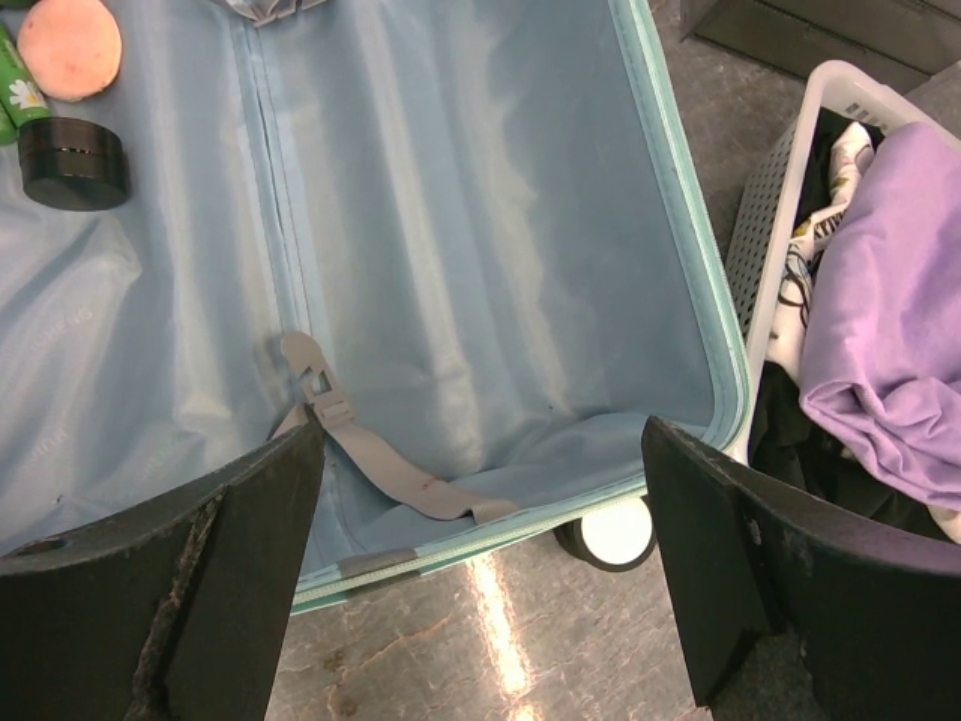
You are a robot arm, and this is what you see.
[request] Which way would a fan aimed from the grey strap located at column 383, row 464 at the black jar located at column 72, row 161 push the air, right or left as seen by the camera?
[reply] Left
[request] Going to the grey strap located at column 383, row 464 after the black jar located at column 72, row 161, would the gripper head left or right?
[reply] Right
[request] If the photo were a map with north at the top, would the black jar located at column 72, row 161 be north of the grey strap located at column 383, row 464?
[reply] Yes
